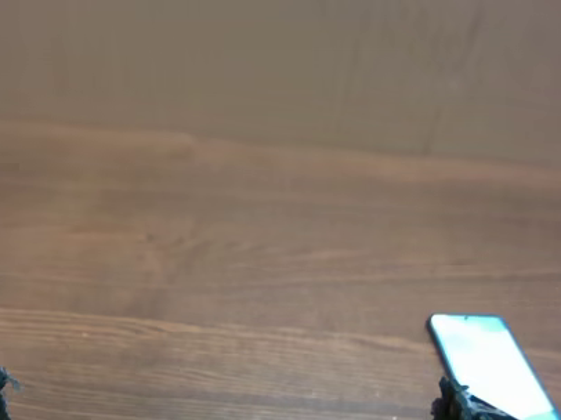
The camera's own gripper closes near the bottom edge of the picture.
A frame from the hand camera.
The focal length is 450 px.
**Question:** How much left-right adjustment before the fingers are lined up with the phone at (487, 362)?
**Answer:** That's 9.3 inches to the right.

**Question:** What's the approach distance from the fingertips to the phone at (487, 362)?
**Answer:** 9.7 inches ahead.

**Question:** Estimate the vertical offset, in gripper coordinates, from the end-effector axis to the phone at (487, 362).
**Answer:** Move 7.7 inches down.

